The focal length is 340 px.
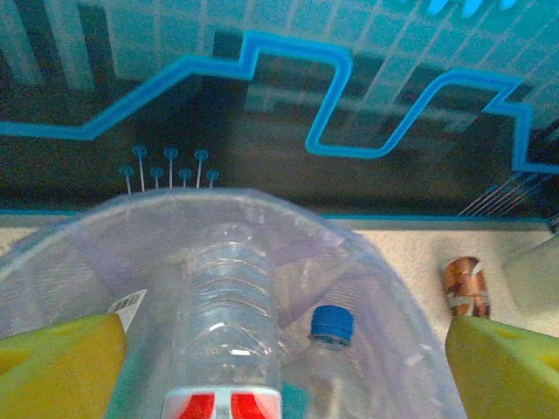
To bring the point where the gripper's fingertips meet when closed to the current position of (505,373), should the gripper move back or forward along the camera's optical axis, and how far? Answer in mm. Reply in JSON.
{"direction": "back", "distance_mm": 23}

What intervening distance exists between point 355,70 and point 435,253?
39.5cm

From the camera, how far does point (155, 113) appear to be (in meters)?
0.367

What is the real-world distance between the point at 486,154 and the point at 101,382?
1.910ft

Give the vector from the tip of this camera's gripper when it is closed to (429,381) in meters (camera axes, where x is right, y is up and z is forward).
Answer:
(0.076, -0.055, 0.081)

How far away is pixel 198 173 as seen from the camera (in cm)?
46.1

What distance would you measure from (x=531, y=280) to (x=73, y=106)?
0.716m

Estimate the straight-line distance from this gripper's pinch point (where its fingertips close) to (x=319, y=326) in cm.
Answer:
16.2

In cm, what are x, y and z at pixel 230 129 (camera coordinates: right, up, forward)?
(-5.8, 9.4, 40.3)

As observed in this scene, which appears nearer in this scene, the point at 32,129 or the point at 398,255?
the point at 32,129

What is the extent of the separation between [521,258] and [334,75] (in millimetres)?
503

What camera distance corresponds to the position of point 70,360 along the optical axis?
0.234 ft

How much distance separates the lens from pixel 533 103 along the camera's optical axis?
43.9 centimetres

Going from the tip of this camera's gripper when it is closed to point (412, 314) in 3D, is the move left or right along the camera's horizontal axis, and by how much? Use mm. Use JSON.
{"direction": "right", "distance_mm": 75}

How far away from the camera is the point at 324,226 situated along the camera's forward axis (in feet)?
0.745

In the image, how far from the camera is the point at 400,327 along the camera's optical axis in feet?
0.637

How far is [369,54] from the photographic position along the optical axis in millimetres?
343

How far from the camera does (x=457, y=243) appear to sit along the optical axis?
2.090ft

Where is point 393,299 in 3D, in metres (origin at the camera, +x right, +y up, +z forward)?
(0.068, -0.054, 0.201)

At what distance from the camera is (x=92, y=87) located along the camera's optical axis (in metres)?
0.329

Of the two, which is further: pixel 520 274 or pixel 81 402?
pixel 520 274

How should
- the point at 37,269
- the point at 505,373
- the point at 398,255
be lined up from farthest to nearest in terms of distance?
the point at 398,255, the point at 37,269, the point at 505,373

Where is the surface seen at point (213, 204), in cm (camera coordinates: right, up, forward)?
(-4.4, 0.3, 22.5)

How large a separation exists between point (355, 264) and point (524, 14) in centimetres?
31.7

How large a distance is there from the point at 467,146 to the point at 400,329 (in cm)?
40.2

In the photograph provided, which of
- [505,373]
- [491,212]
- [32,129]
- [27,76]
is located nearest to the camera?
[505,373]
